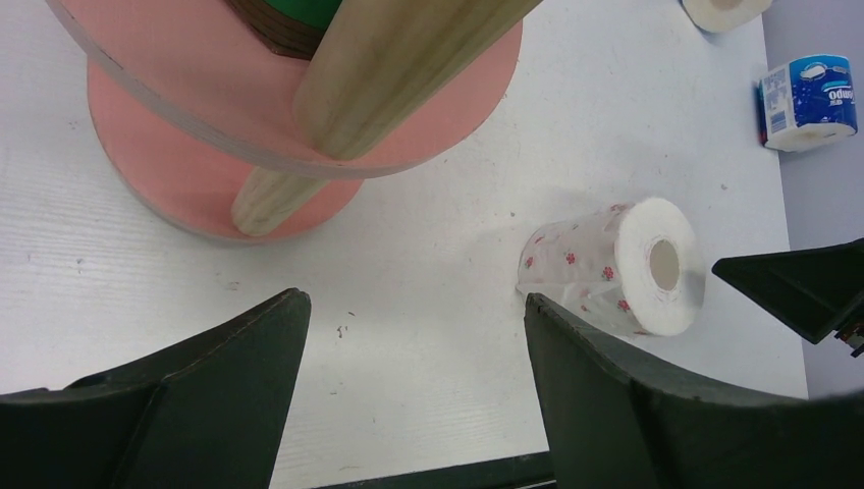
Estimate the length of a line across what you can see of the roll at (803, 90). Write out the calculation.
Physical span ≈ 13.5 cm
Opposite edges: (800, 59), (811, 148)
Span in pixels = √((811 − 800)² + (148 − 59)²) = 90 px
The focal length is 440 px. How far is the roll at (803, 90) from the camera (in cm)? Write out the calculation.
Distance = focal length × physical span / span in pixels = 440 × 13.5 / 90 = 66.0 cm
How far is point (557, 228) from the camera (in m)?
0.402
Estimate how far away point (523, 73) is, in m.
0.463
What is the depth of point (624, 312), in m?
0.333
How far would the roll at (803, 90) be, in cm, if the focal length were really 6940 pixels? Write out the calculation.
Distance = focal length × physical span / span in pixels = 6940 × 13.5 / 90 = 1041.0 cm
